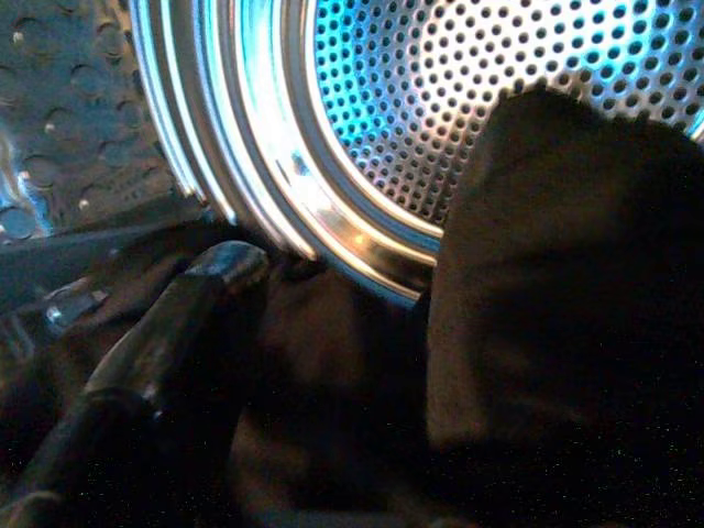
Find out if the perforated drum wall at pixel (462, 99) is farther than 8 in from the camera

Yes.

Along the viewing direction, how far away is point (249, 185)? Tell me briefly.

It's roughly 17.4 in from the lens.

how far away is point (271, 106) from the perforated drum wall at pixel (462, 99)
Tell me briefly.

Somewhere around 7.2 in.

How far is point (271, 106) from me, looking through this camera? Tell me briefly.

17.2 in.

